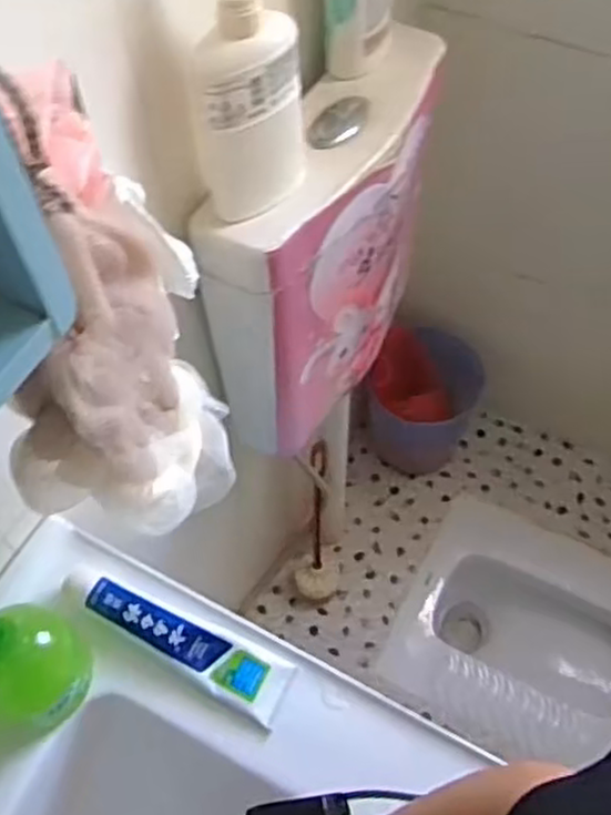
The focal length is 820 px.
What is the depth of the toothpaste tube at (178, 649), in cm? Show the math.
Edge pixels: (76, 572), (279, 703)
Physical size ≈ 20.5 cm
Apparent size = √((279 - 76)² + (703 - 572)²) = 242 px
Depth = focal length × physical size / apparent size = 820 × 20.5 / 242 = 69.5 cm
